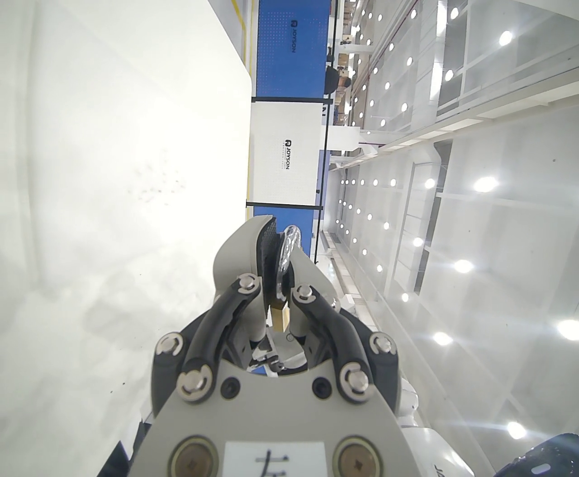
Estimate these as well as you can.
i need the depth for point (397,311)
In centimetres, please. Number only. 895.9
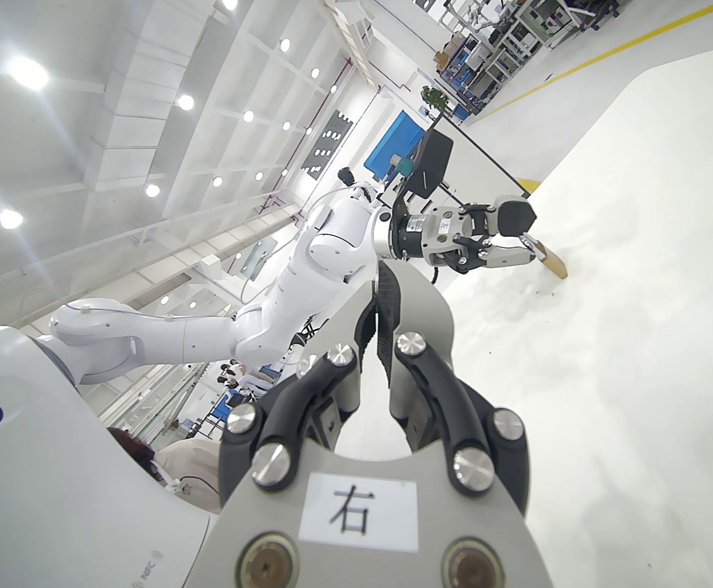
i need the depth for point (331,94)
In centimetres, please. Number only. 543.1
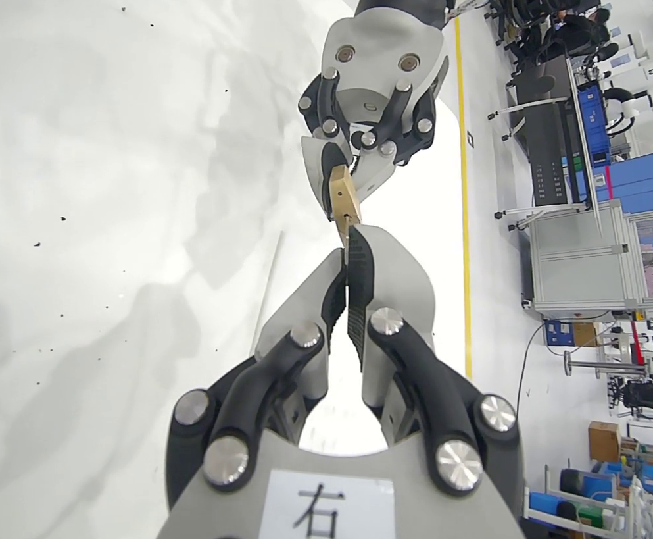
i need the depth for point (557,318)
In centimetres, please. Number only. 284.4
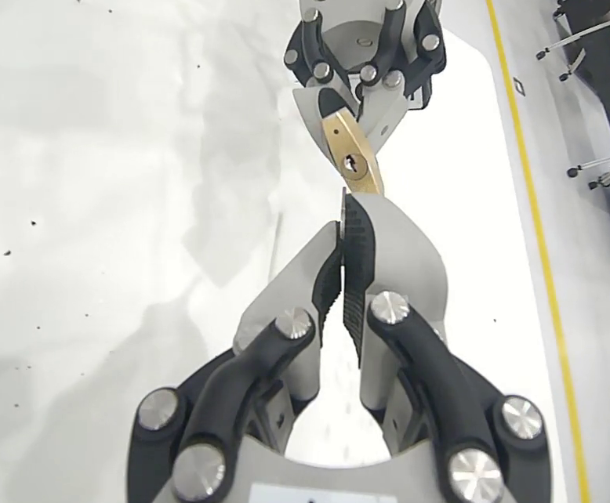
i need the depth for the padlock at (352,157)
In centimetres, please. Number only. 16.9
